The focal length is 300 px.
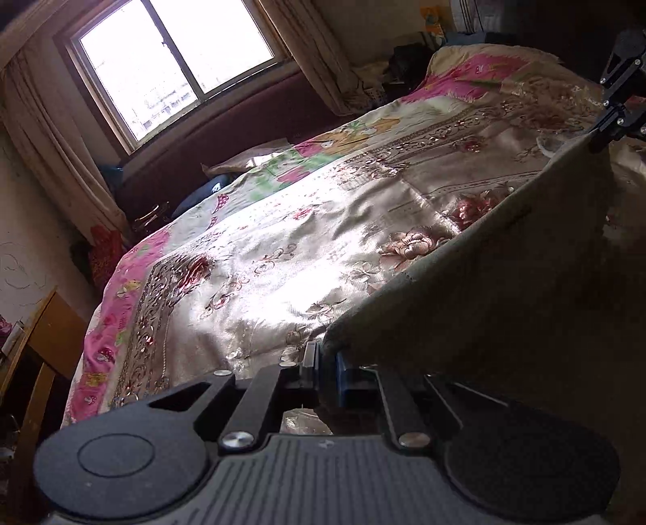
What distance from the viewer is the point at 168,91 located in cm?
176.6

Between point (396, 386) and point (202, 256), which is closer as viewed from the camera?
point (396, 386)

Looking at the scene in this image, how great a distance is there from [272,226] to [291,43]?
179.3 cm

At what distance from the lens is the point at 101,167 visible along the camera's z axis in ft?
5.548

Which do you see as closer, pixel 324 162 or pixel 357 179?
pixel 357 179

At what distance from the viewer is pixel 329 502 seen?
4.2 cm

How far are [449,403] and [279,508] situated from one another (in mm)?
53

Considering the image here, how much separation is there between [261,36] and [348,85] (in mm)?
851

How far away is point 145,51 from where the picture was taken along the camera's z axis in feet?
4.930

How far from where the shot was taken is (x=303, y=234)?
56.7 centimetres

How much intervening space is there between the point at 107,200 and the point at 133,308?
1.576 m

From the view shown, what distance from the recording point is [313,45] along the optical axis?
1.653 meters

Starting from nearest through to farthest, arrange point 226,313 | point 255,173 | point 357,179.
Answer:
point 226,313 < point 357,179 < point 255,173

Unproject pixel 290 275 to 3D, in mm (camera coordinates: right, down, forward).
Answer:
(-55, -6, 482)

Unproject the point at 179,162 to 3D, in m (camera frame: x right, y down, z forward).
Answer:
(-1.021, -0.823, 1.821)

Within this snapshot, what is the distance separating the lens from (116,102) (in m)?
1.633

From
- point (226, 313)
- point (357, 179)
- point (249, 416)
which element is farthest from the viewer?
point (357, 179)

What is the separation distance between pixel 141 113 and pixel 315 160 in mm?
1911

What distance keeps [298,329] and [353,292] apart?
0.292 feet

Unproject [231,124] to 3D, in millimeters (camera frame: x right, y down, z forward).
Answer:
(-645, -1076, 1817)

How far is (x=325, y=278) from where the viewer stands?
0.443m

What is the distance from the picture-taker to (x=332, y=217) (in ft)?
1.857
